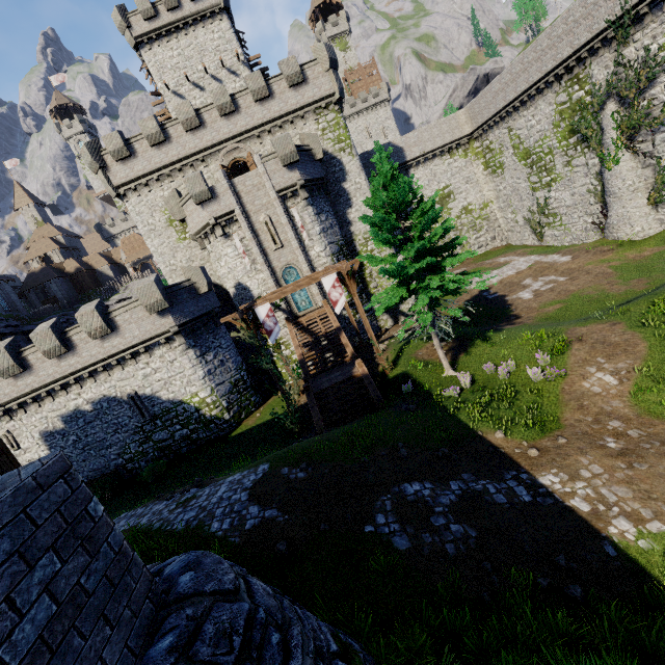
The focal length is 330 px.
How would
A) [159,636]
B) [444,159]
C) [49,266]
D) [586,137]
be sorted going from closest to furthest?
[159,636] < [586,137] < [444,159] < [49,266]

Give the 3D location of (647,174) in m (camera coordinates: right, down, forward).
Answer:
(21.47, -10.79, 22.64)

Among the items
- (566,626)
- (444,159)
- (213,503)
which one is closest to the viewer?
(566,626)

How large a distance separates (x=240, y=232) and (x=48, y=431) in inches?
759

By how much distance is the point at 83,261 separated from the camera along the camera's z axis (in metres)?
63.8

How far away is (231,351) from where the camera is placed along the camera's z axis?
25.4m

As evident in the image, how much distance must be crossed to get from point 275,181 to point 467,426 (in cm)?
2153

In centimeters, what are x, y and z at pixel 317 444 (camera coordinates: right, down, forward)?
(-56, 413, 1230)

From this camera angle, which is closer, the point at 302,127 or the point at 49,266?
the point at 302,127

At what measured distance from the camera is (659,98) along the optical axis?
2030 centimetres

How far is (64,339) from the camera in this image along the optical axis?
21.3 m

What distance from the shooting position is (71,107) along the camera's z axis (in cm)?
7800

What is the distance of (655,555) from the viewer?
6.96 meters

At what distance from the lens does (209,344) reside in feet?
78.8

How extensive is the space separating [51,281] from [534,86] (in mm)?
72648

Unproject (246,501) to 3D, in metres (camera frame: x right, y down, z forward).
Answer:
(-2.57, 5.06, 9.96)

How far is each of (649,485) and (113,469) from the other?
93.4 ft

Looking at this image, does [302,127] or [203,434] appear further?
[302,127]

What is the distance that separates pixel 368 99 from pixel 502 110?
45068 mm

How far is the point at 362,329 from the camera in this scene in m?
28.3

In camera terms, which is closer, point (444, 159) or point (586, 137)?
point (586, 137)

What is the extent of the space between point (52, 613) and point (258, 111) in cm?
3189

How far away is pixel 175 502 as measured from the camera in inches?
450
